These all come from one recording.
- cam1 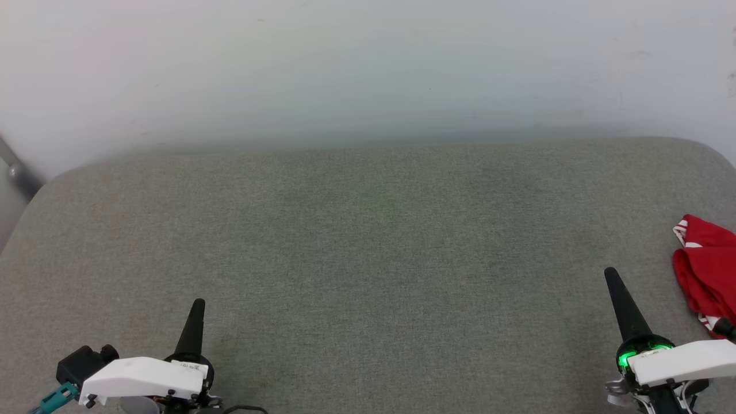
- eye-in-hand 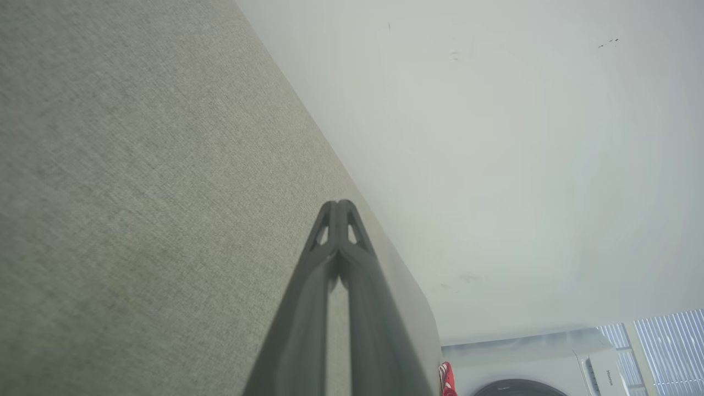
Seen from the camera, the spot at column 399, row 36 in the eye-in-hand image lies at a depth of 50.2 centimeters.
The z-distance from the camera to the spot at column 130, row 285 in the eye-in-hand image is 13.2 centimeters.
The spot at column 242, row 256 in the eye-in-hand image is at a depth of 19.8 centimeters.
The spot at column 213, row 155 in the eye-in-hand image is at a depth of 20.5 centimeters.
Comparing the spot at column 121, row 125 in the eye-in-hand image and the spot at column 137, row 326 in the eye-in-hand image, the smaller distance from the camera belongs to the spot at column 137, row 326 in the eye-in-hand image.
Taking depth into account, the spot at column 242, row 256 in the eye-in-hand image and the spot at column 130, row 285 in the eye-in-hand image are 7.3 centimeters apart.
